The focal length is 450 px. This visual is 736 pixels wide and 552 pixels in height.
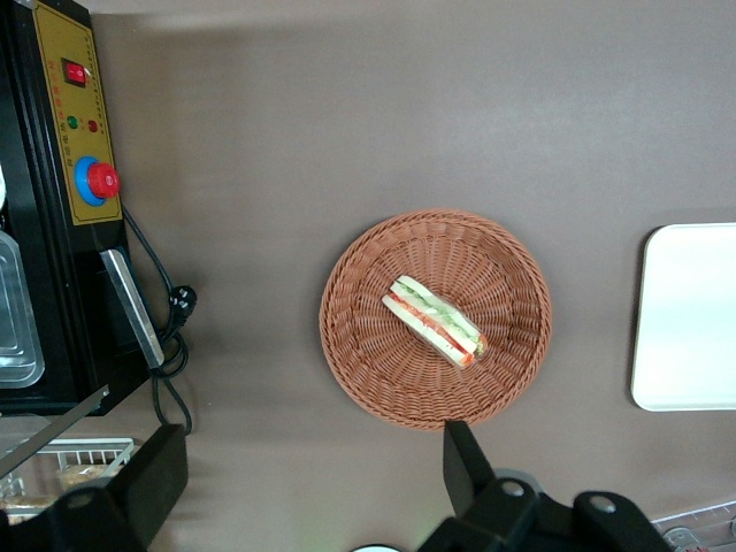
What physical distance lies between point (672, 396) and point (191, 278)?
27.55 inches

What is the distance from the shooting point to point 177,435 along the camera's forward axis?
0.139m

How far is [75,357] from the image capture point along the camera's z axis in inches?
19.64

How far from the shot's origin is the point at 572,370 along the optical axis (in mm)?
631

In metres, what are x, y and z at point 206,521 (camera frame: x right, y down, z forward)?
(-0.262, 0.382, 0.706)

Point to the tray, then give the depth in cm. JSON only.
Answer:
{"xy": [690, 323], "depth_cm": 60.7}

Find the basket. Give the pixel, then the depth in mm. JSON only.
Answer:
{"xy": [368, 359], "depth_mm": 622}

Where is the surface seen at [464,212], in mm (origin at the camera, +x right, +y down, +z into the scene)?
(112, -84, 538)

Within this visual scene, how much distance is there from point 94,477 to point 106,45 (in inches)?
24.02

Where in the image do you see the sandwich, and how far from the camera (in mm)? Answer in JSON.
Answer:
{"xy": [435, 320], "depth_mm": 526}

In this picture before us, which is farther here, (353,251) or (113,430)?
(113,430)

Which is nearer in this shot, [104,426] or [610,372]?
[610,372]

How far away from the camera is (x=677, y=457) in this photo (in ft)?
2.146

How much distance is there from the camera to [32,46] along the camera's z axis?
0.448m

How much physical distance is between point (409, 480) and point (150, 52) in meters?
0.692

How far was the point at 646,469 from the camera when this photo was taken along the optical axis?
66.0 centimetres

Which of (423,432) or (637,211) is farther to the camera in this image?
(423,432)

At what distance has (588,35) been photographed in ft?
1.767

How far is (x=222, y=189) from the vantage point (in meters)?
0.593

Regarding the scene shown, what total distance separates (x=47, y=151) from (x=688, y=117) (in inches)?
29.33
